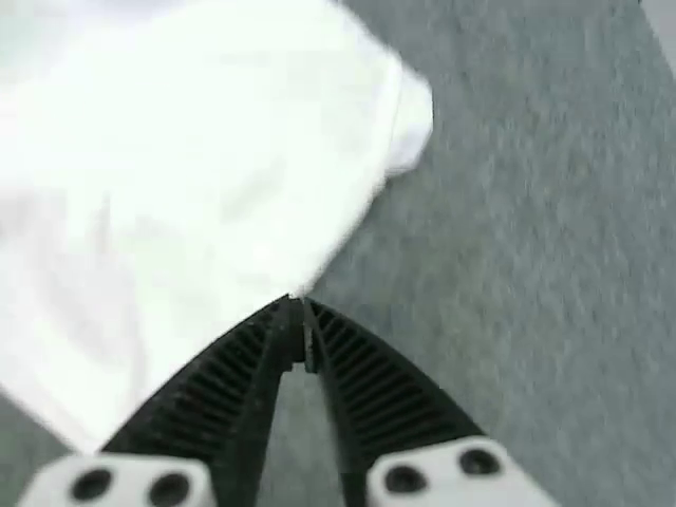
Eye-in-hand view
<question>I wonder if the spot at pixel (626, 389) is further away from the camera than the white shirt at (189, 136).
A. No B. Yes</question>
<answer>B.</answer>
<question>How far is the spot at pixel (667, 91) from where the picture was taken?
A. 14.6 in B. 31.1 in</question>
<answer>A.</answer>
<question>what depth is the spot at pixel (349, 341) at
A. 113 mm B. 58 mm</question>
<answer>A.</answer>
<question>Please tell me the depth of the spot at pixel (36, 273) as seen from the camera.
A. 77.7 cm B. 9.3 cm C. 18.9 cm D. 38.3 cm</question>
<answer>C.</answer>
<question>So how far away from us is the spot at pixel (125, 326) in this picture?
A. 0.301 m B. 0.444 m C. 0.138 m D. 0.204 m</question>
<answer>D.</answer>
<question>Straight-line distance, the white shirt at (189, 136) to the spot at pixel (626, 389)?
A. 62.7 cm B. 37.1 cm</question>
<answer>B.</answer>
